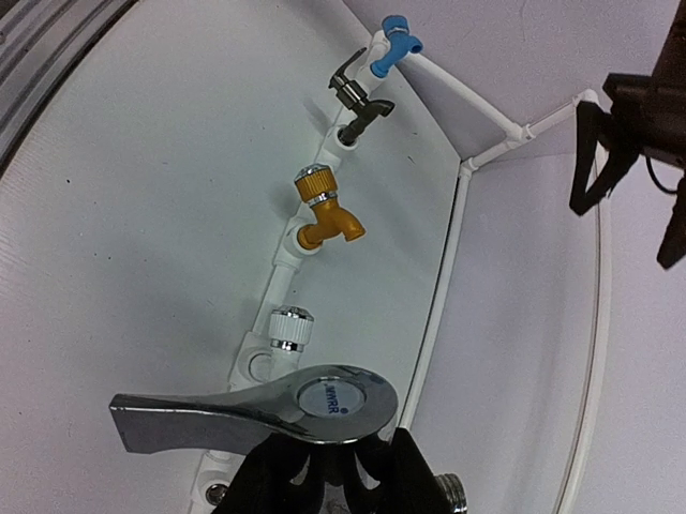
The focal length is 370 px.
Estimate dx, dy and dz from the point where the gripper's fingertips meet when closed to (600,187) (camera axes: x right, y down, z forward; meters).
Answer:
(0.189, -0.102, 0.122)

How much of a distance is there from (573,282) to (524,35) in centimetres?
45.5

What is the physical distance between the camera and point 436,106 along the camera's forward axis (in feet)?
2.409

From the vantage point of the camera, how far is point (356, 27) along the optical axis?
22.33 inches

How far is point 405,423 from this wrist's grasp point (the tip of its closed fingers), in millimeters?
638

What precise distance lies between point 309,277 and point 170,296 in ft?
0.633

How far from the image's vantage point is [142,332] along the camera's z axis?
32.3 centimetres

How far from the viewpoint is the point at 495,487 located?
0.518 m

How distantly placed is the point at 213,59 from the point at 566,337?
0.695 m

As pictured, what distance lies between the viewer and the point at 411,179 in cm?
67.7

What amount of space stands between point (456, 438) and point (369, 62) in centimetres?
67.0

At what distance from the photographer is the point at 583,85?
1.760ft

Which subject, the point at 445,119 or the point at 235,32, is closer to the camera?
the point at 235,32

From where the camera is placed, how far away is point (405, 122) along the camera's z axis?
2.199 feet

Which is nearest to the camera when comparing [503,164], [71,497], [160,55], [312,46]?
[71,497]

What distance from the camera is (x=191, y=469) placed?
1.150ft

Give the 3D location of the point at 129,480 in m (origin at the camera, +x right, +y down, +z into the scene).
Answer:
(-0.215, 0.233, 0.296)

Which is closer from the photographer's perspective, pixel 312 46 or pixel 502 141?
pixel 312 46

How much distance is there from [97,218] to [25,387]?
17.1 cm

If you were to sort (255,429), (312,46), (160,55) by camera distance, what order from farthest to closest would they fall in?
(312,46)
(160,55)
(255,429)

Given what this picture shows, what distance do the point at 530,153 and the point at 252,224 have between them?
674 millimetres

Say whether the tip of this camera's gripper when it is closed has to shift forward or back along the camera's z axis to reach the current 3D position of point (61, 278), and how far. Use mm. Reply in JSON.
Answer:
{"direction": "forward", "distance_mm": 172}

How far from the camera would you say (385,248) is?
24.22 inches

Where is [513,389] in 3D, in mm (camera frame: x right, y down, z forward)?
(322, 237, 585)

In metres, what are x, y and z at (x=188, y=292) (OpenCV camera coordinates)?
(-0.153, 0.036, 0.363)

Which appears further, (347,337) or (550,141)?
(550,141)

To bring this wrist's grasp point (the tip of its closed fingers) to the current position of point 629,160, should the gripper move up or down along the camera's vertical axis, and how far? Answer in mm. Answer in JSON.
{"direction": "up", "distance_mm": 123}
